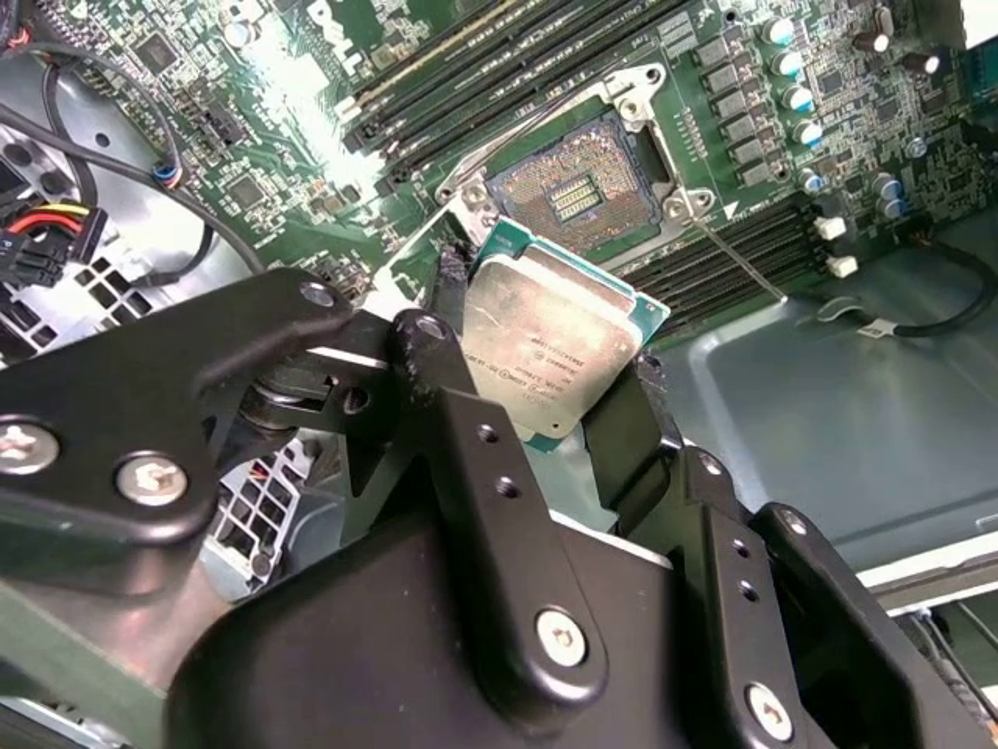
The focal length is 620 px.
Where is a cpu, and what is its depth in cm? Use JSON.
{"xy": [546, 351], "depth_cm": 14.8}
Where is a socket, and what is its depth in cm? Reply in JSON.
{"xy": [569, 194], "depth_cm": 25.9}
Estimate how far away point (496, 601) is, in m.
0.065
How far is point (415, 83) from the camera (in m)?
0.236
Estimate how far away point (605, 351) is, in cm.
14.7
